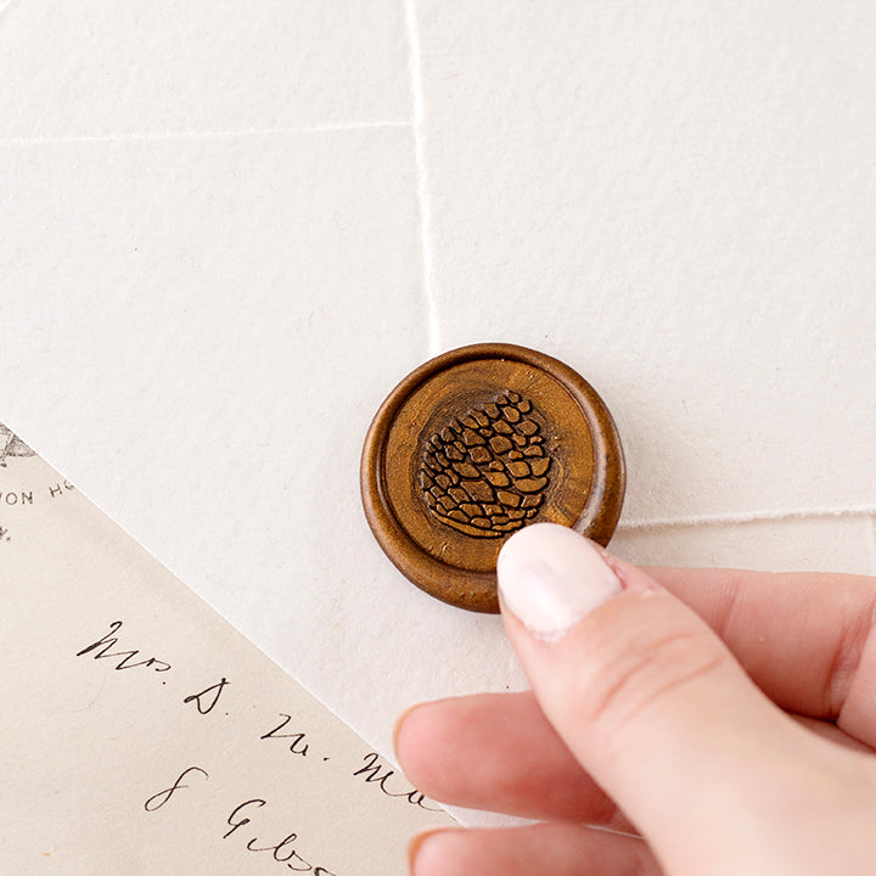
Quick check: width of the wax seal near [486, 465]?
about 1.1in
